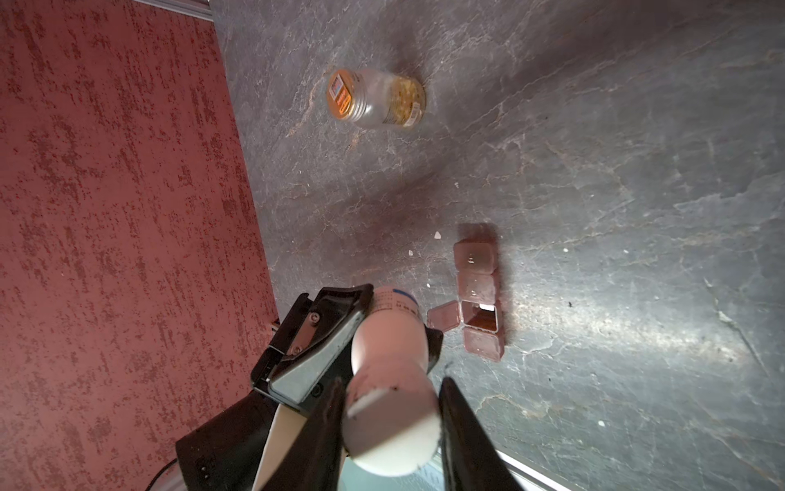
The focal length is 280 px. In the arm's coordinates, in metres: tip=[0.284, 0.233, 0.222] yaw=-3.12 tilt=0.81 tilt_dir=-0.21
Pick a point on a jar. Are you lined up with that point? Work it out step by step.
Jar: pixel (373, 99)
Spot straight below the gripper: (385, 396)
Offset right in the picture ≈ -0.143 m
Offset up in the picture ≈ 0.113 m
Picture right, in the arm's axes = (cos(yaw), sin(yaw)) = (cos(-3.12), sin(-3.12)) = (-1.000, -0.022)
Picture up, in the arm's axes = (-sin(yaw), cos(yaw)) = (0.022, -1.000)
Move = offset right * picture right + offset up * picture up = -0.143 * (-1.000, -0.022) + 0.113 * (0.022, -1.000) = (0.145, -0.110) m
Goal = tip + move = (0.284, 0.233) + (0.145, -0.110) = (0.429, 0.123) m
Length of the move = sqrt(0.145^2 + (-0.110)^2) = 0.182 m
Lined up (within 0.02 m)? 0.182 >= 0.02, so no
